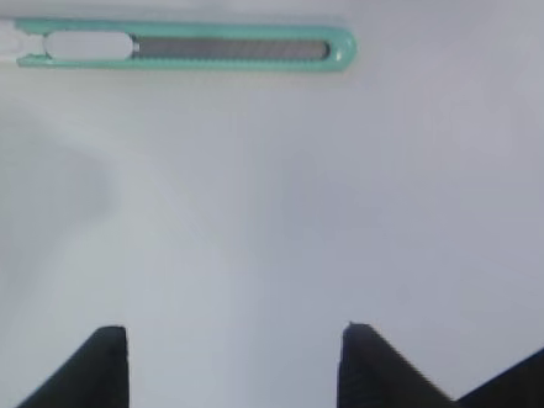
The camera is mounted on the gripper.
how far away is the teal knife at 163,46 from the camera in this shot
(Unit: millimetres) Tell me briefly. About 207 millimeters from the camera.
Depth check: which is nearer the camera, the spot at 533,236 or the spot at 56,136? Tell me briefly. Pretty sure it's the spot at 56,136.
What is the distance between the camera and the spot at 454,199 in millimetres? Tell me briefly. It's 244 millimeters away.
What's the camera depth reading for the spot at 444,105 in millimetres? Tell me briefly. Estimated at 233 millimeters.
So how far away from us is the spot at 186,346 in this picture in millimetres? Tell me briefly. Somewhere near 244 millimeters.
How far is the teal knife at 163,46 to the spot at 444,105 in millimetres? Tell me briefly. It comes to 106 millimeters.
